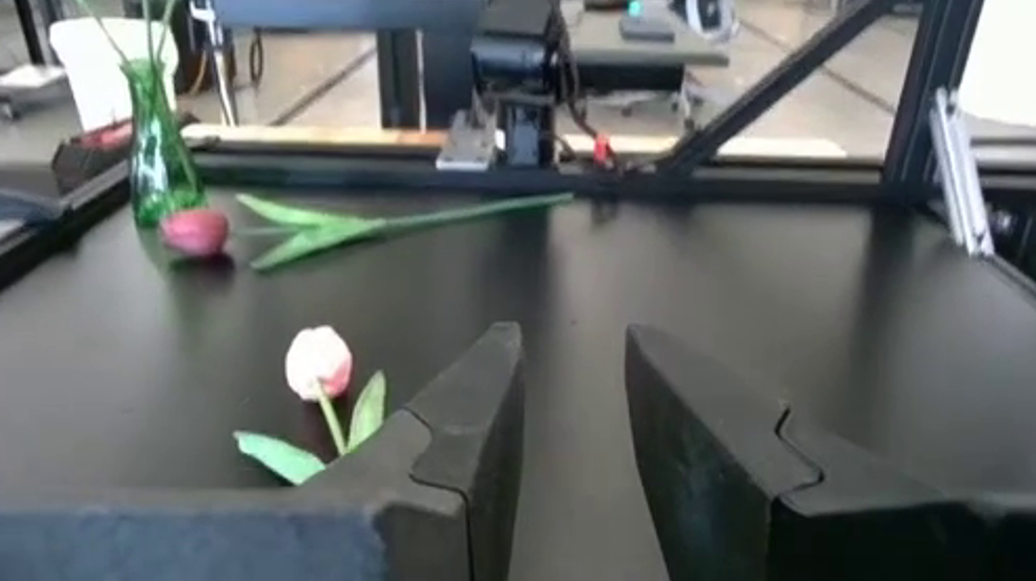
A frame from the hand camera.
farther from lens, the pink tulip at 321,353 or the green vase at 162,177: the green vase
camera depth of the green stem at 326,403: 33.7 centimetres
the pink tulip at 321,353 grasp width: 3.3 centimetres
